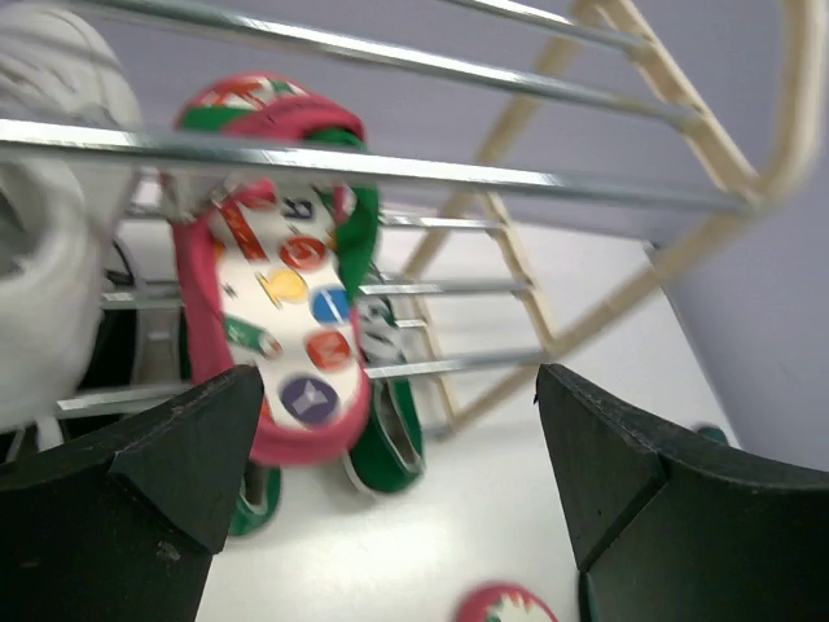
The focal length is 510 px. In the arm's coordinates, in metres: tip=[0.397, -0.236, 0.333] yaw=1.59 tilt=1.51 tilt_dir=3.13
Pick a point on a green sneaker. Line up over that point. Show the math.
Green sneaker: pixel (384, 463)
Going straight down, the gripper lands at: (249, 558)
Gap right in the image ≈ 0.079 m
Gap up in the image ≈ 0.061 m
Image right, in the arm's axes = (cos(yaw), sin(yaw)) = (cos(1.59), sin(1.59)) = (-0.019, 1.000)
Image up, in the arm's axes = (-sin(yaw), cos(yaw)) = (-1.000, -0.019)
Move = gap right · image right + gap up · image up = 0.079 · (-0.019, 1.000) + 0.061 · (-1.000, -0.019) = (-0.063, 0.078) m
Goal = tip + move = (0.397, -0.236) + (-0.063, 0.078) = (0.334, -0.158) m
Distance to move = √((-0.063)² + 0.078²) = 0.100 m
Lined up already (within 0.02 m)? 0.100 ≥ 0.02, so no
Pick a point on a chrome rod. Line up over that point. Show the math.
Chrome rod: pixel (197, 18)
Going straight down, the gripper lands at: (249, 558)
Gap right in the image ≈ -0.080 m
Gap up in the image ≈ 0.092 m
Image right, in the arm's axes = (cos(yaw), sin(yaw)) = (cos(1.59), sin(1.59)) = (-0.019, 1.000)
Image up, in the arm's axes = (-sin(yaw), cos(yaw)) = (-1.000, -0.019)
Move = gap right · image right + gap up · image up = -0.080 · (-0.019, 1.000) + 0.092 · (-1.000, -0.019) = (-0.090, -0.082) m
Goal = tip + move = (0.397, -0.236) + (-0.090, -0.082) = (0.307, -0.318) m
Distance to move = √((-0.090)² + (-0.082)²) = 0.122 m
Lined up already (within 0.02 m)? 0.122 ≥ 0.02, so no
